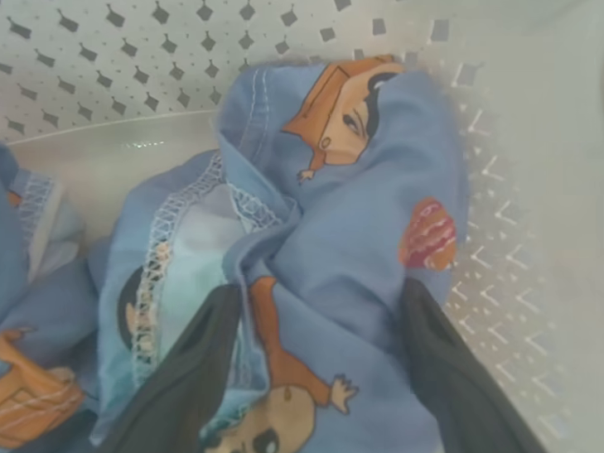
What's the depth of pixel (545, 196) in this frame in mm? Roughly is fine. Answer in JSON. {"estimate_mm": 98}
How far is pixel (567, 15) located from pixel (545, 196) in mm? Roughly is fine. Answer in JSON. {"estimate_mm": 41}
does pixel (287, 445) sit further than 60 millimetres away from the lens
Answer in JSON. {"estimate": true}
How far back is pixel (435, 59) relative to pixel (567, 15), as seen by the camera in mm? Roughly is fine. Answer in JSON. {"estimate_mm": 34}
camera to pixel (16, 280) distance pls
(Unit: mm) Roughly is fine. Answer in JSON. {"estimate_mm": 108}
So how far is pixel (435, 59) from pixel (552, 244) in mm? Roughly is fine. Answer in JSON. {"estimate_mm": 59}
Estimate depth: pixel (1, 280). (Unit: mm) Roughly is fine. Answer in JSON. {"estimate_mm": 103}
